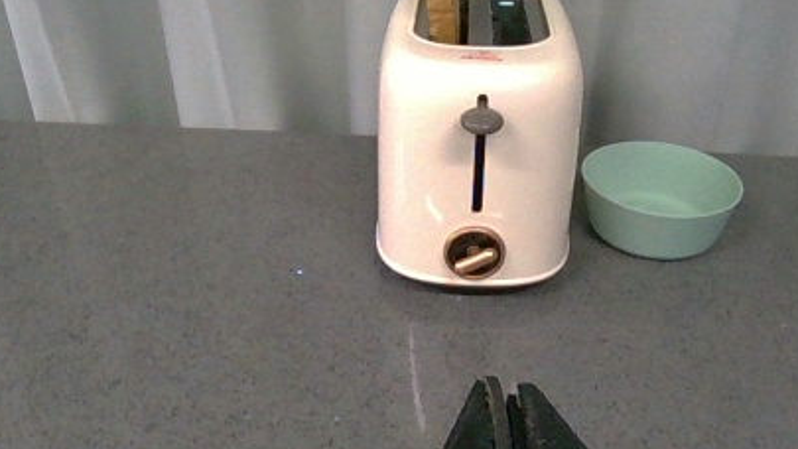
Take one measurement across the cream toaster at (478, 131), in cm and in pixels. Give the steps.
Actual size ≈ 12.5 cm
Opposite edges: (379, 127), (578, 137)
Size in pixels = √((578 − 379)² + (137 − 127)²) = 199 px
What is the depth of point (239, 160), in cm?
73.2
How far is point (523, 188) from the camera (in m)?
0.490
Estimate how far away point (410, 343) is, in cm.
50.1
